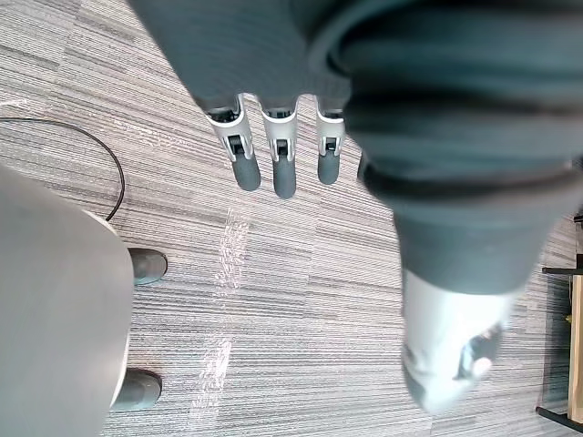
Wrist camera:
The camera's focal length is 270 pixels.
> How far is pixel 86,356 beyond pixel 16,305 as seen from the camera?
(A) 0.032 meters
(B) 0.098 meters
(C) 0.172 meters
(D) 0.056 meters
A
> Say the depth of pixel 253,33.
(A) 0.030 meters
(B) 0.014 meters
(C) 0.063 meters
C
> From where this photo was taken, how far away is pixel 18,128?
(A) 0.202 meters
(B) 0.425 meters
B
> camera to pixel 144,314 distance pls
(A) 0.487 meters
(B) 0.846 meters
A
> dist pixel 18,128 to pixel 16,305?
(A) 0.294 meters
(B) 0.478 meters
B
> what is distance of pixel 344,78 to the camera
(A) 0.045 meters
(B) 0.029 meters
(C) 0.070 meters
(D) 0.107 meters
C
